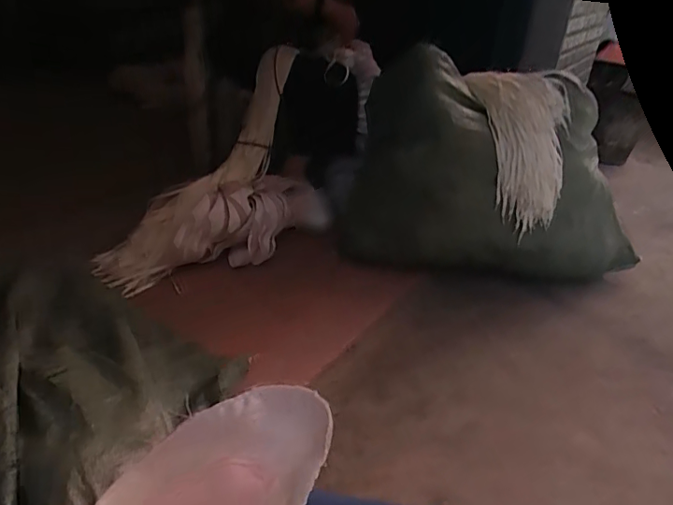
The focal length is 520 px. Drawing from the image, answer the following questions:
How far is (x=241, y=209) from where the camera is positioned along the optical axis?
4.659ft

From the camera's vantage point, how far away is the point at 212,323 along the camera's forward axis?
1.286 meters

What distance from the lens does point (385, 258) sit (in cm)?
139.1

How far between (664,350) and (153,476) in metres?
1.341

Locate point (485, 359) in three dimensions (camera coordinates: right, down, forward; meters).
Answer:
(0.336, 0.241, 1.180)

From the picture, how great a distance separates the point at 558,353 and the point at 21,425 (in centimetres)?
106.8

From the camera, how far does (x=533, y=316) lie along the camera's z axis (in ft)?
4.321

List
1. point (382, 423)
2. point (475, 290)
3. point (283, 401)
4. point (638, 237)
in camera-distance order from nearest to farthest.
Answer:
point (283, 401)
point (382, 423)
point (475, 290)
point (638, 237)

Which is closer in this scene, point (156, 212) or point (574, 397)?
point (574, 397)

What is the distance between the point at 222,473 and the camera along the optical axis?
42.2 cm

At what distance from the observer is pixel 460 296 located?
1.352m

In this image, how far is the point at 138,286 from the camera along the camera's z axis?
4.154 ft

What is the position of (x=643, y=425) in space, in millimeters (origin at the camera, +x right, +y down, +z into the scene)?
(610, 344, 1039)

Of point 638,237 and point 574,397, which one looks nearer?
point 574,397

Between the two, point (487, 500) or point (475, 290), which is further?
point (475, 290)

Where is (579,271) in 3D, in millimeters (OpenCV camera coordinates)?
(686, 54, 1479)

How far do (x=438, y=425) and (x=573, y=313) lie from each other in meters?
0.580

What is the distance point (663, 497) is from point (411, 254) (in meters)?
0.732

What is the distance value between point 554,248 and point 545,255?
33 mm

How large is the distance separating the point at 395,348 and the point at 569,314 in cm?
50.7

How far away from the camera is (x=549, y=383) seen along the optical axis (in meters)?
1.121

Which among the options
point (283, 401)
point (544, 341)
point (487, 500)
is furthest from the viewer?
point (544, 341)

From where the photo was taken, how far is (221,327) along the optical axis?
1.284m
